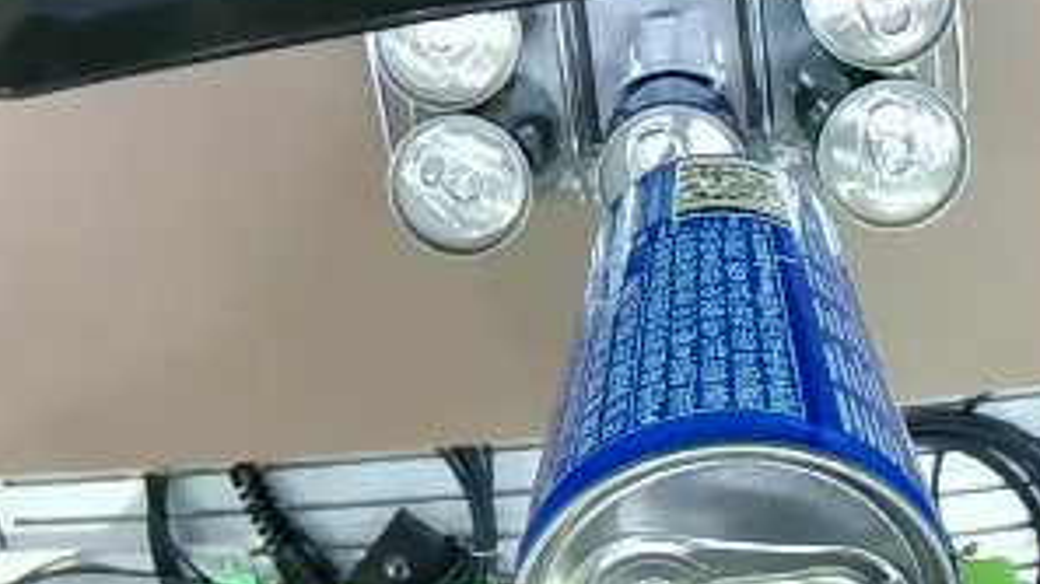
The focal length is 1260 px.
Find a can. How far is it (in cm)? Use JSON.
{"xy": [877, 12], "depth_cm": 40.0}
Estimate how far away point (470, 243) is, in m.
0.444
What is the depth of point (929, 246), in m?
0.574
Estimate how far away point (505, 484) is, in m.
0.771
